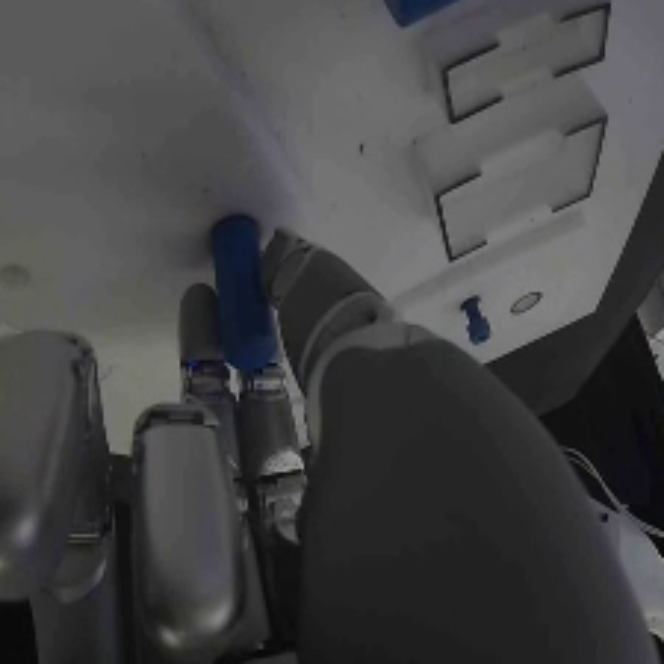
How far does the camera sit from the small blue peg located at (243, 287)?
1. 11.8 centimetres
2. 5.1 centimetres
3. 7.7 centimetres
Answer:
1. 11.8 centimetres
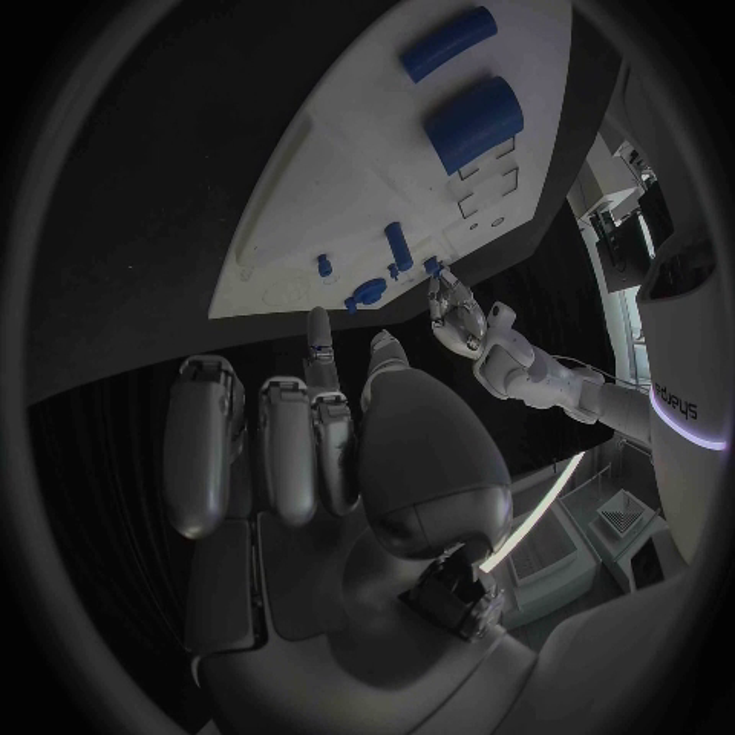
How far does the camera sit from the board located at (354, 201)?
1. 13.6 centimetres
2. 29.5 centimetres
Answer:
1. 13.6 centimetres
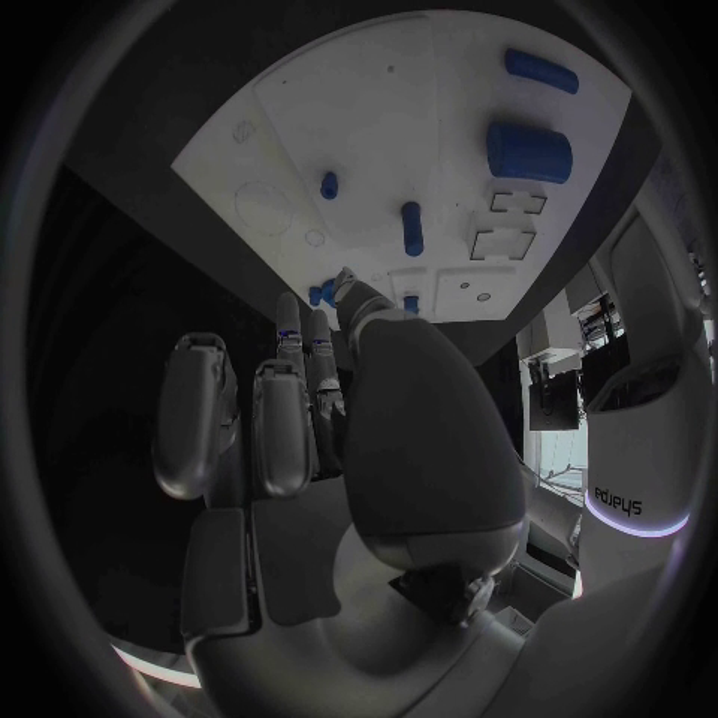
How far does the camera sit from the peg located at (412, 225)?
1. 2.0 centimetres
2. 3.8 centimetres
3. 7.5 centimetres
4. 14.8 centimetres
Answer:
4. 14.8 centimetres
